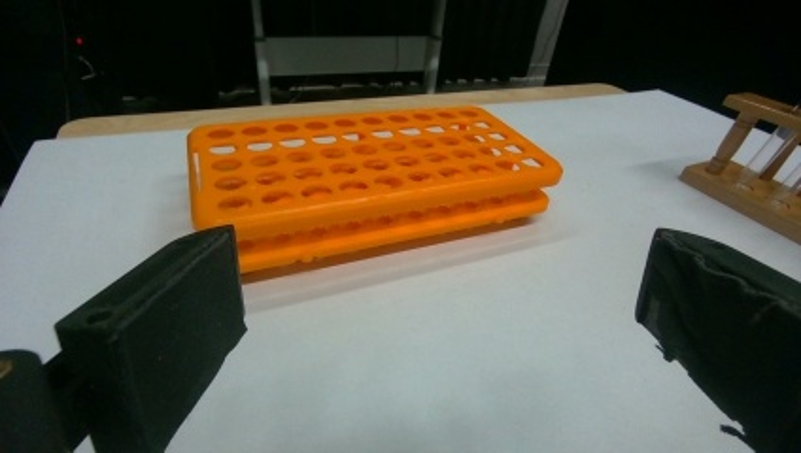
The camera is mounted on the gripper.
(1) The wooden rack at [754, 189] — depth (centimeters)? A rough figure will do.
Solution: Somewhere near 37 cm.
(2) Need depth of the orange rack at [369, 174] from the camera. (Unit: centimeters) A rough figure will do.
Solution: It's about 26 cm away.
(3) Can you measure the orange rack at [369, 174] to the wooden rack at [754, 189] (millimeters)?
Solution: Close to 358 mm.
